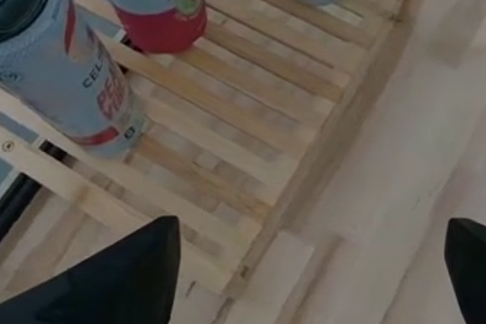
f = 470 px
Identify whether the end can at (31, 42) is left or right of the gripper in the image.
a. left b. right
a

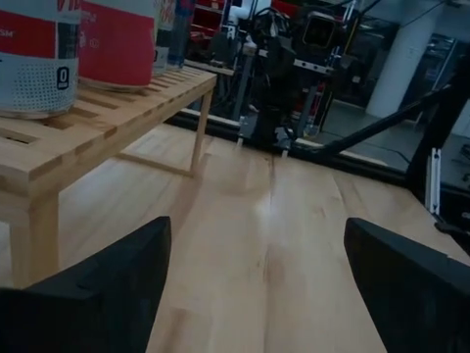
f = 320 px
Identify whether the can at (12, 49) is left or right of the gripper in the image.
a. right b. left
b

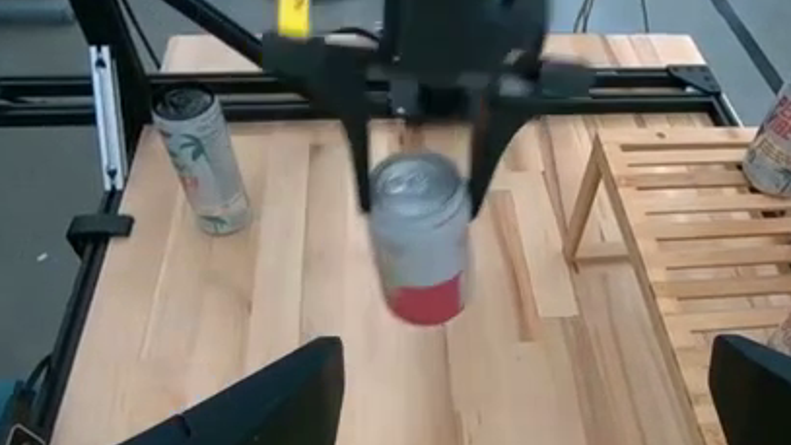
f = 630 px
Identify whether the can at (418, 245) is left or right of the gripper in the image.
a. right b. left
b

